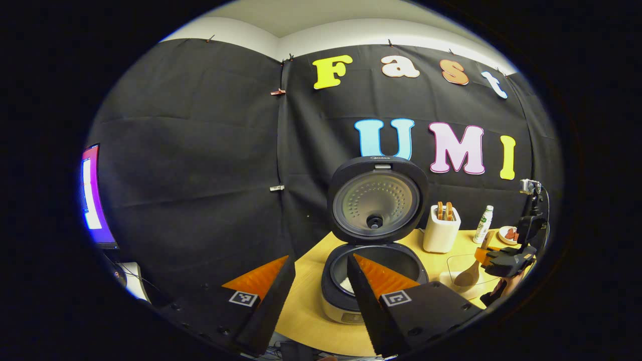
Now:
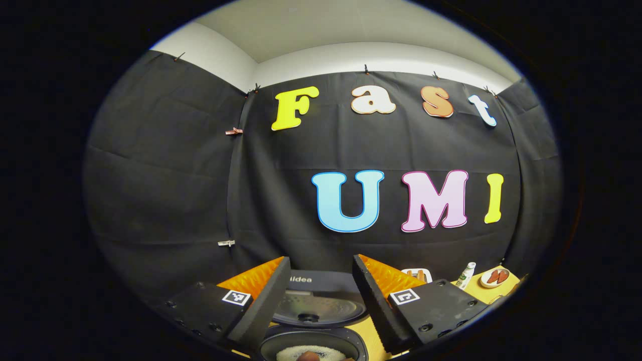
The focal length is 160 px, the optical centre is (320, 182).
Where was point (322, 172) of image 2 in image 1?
[363, 119]
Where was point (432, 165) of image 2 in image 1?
[453, 119]
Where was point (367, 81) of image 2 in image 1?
[393, 52]
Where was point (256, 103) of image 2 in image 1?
[293, 69]
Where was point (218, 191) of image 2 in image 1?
[270, 142]
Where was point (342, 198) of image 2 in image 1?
[381, 140]
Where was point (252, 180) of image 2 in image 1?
[300, 131]
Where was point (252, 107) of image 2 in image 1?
[290, 72]
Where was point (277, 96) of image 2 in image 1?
[314, 63]
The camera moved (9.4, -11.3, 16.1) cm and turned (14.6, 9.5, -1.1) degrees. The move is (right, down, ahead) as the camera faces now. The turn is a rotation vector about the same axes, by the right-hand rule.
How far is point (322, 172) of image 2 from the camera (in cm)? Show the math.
In image 1: (363, 119)
Lens distortion: too large to triangulate
Estimated depth ~ 74.9 cm
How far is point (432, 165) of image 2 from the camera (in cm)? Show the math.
In image 1: (453, 119)
Lens distortion: too large to triangulate
Estimated depth ~ 61.4 cm
